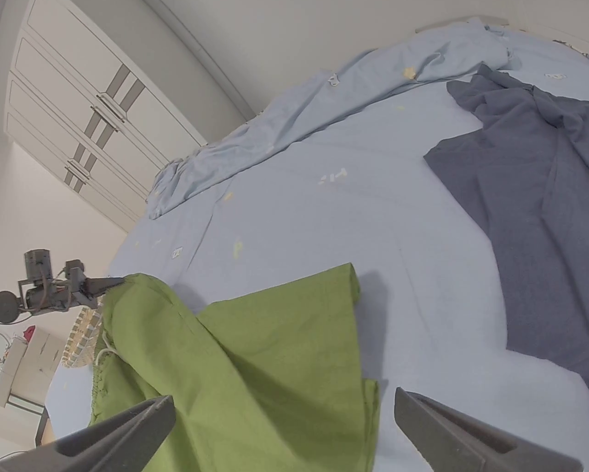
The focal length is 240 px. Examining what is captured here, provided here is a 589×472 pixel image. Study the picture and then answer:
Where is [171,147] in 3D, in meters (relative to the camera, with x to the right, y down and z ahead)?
(-0.726, -0.557, 1.322)

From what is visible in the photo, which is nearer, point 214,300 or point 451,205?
point 451,205

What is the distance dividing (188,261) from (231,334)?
0.30 meters

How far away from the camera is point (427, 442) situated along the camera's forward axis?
2.14 inches

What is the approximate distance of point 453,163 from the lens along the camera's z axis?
267 mm

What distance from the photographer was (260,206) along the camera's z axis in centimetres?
46.1

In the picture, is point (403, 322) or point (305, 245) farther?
point (305, 245)

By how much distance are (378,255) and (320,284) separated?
0.07 metres

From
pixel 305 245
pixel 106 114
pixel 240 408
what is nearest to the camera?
pixel 240 408

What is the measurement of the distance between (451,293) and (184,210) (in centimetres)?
77.9

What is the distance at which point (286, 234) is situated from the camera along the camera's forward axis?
0.36 meters

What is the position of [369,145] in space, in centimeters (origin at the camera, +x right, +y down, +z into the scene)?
(13.0, -15.9, 40.7)

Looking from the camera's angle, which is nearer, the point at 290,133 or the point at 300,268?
the point at 300,268

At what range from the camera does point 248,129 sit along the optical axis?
793 millimetres

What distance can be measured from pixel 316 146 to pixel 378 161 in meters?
0.19

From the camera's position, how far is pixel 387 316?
0.20m

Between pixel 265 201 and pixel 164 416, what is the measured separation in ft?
1.39

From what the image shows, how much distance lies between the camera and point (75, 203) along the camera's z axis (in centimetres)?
182.2

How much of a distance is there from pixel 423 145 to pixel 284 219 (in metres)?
0.24

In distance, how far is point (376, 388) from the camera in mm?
152

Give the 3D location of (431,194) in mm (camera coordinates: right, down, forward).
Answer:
(162, -54, 266)

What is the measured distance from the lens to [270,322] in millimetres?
219

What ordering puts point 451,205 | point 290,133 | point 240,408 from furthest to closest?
point 290,133
point 451,205
point 240,408
